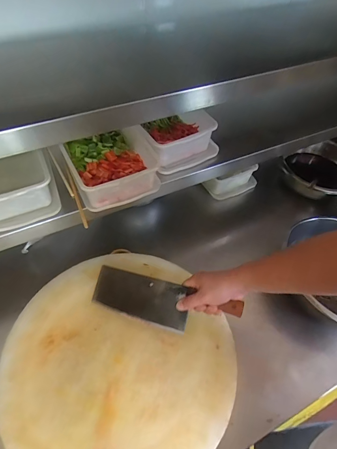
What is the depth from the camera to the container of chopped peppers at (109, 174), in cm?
64.8
